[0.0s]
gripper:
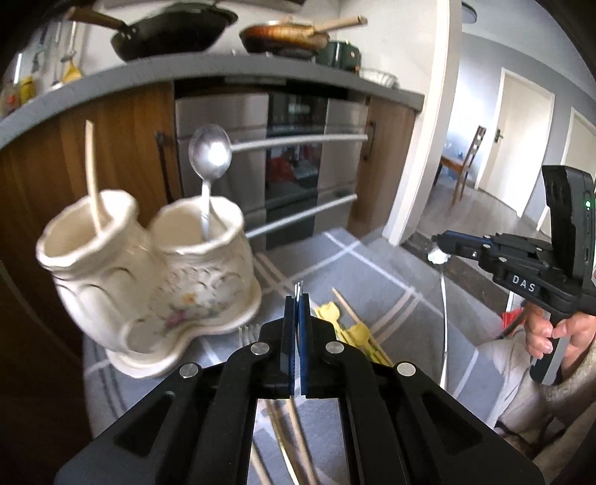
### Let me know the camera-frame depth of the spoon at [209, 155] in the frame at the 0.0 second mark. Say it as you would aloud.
one hundred eighty-nine millimetres

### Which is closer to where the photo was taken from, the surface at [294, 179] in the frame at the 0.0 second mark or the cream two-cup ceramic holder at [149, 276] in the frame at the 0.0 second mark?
the cream two-cup ceramic holder at [149, 276] in the frame at the 0.0 second mark

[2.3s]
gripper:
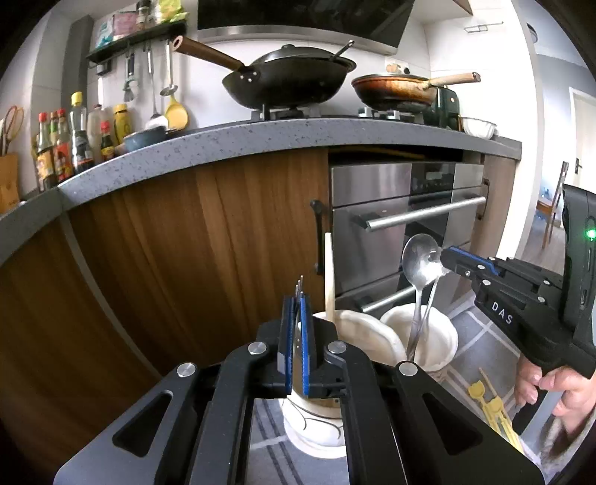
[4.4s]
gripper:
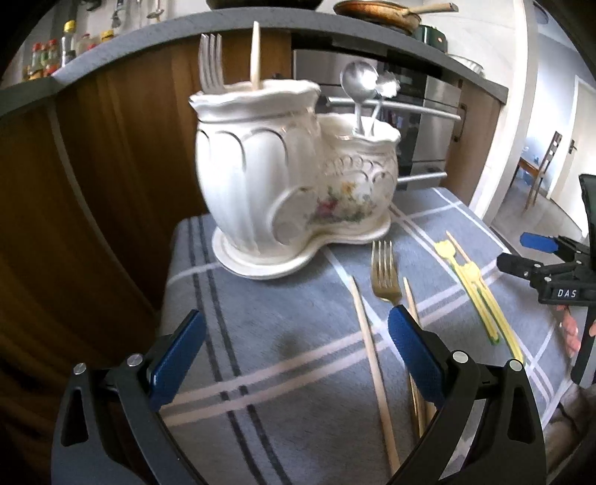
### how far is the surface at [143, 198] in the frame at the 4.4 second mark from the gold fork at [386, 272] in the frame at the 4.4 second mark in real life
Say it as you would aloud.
four hundred fifty-five millimetres

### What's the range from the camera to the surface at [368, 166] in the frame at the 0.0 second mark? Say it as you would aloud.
eight hundred fourteen millimetres

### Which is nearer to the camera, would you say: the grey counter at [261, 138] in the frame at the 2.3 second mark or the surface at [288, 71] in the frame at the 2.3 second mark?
the grey counter at [261, 138] in the frame at the 2.3 second mark

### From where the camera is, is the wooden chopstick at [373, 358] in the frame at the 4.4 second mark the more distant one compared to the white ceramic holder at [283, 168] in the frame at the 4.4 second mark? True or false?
true

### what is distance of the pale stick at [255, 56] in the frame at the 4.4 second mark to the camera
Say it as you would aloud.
one hundred thirty-six millimetres

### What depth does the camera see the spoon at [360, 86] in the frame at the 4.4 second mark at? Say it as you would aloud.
one hundred eighty-six millimetres

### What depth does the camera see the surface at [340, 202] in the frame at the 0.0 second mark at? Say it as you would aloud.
seven hundred twenty-four millimetres

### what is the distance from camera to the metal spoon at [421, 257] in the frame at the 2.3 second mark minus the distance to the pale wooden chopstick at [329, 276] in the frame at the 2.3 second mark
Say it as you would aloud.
forty-six millimetres

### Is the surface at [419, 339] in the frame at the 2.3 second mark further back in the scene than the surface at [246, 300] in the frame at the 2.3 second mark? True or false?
false

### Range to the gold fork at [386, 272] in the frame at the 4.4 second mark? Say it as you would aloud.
two hundred six millimetres

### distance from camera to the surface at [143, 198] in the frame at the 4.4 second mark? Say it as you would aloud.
three hundred eighty-five millimetres

